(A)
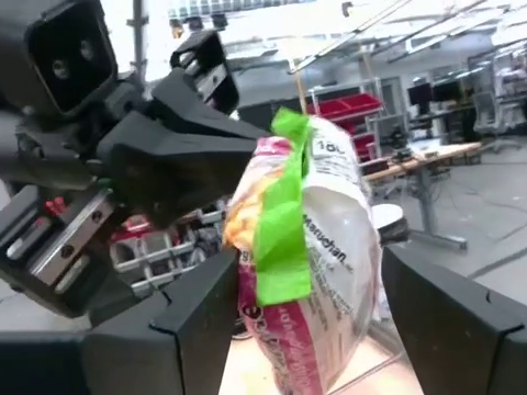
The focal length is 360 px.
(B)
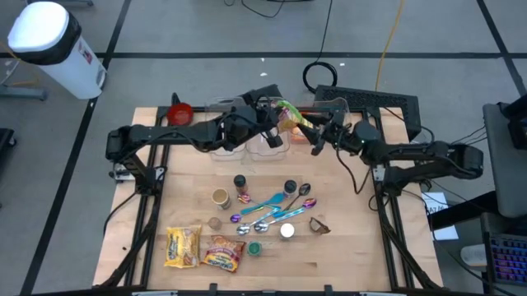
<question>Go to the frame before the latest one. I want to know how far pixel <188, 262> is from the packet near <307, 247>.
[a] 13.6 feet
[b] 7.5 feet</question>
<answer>[b]</answer>
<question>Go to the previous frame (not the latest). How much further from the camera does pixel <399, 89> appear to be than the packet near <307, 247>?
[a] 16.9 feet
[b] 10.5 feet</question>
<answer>[a]</answer>
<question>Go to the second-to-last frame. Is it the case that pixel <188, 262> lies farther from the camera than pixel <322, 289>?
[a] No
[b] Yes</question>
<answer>[b]</answer>
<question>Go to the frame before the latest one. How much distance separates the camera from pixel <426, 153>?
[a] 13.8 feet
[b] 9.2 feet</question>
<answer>[b]</answer>
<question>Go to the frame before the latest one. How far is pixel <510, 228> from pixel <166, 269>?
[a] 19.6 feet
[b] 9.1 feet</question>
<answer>[b]</answer>
